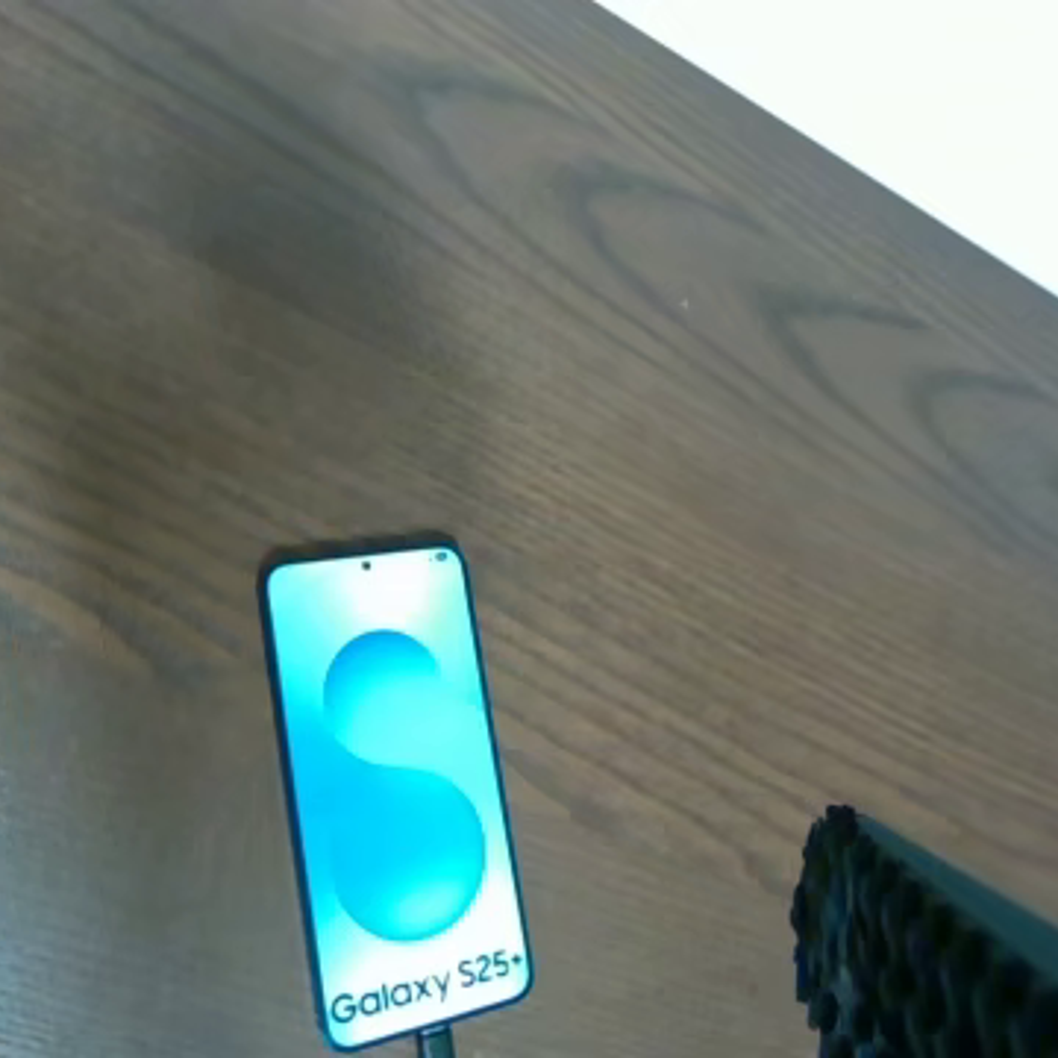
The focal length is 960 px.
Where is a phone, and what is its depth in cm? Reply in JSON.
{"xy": [418, 944], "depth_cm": 31.0}
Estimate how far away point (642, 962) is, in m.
0.348
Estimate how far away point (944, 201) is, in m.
0.483
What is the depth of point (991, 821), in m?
0.423
